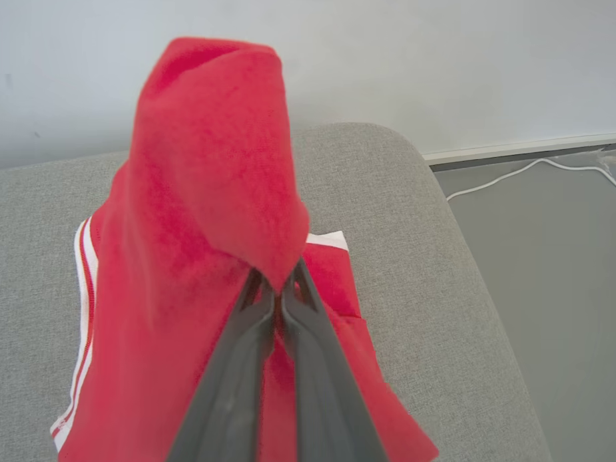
- Of point (65, 229) and point (405, 156), which one is farther from the camera? Answer in JSON.
- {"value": "point (405, 156)"}
- If I'm looking through this camera, how far away is point (286, 10) in cm? Answer in JSON.
- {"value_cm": 31.0}
- How much distance lies between point (286, 10) and point (340, 224), point to point in cm? Answer in JSON.
- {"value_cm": 21.4}
- Point (375, 312) is how far from the camera in cm? Answer in JSON.
- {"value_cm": 29.0}
- Calculate the distance from point (65, 229) to point (424, 218). (in cm) Answer in JSON.
- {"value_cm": 34.3}
- Say the depth of point (424, 218). (in cm) Answer in JSON.
- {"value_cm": 34.9}
- Tell me if point (340, 224) is beyond 21 centimeters from the camera. Answer in JSON.
- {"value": true}
